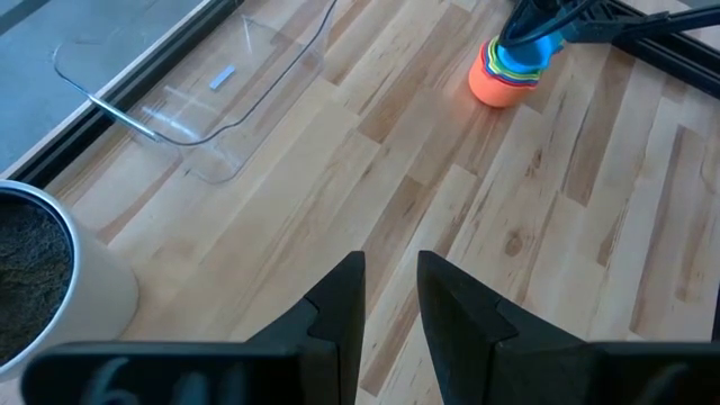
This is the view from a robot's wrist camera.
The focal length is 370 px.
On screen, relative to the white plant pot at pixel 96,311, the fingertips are higher.
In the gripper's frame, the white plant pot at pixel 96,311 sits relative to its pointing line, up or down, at 0.110 m down.
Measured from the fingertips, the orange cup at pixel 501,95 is 0.431 m away.
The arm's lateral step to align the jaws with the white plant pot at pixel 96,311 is 0.209 m left.
